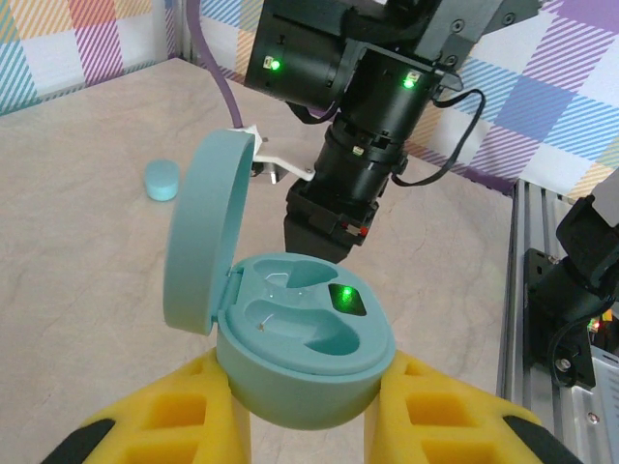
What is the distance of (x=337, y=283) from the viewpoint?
3.97 inches

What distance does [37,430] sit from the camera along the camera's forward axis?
26.9cm

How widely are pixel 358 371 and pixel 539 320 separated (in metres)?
0.45

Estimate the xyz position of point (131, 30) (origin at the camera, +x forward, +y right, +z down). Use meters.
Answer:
(0.695, -0.320, -0.375)

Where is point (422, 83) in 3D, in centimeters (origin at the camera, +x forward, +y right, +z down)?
(23.7, 7.4, -9.4)

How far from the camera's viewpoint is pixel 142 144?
1.779ft

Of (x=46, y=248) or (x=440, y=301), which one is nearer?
(x=46, y=248)

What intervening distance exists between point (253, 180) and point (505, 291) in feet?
1.17

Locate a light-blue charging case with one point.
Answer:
(305, 339)

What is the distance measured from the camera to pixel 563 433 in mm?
349

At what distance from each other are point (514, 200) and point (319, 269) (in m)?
0.65

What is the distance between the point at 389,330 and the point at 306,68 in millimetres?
188

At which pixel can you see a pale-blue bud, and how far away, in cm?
(162, 179), 45.8 cm

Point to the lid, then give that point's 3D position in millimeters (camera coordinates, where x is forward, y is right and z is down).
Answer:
(205, 232), at (76, -20, 0)

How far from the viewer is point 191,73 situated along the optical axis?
745 mm

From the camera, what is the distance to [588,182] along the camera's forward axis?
25.76 inches

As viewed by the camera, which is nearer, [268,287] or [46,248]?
[268,287]

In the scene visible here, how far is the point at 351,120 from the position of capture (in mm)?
262

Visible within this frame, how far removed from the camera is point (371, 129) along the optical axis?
0.842 ft

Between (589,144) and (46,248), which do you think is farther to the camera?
(589,144)
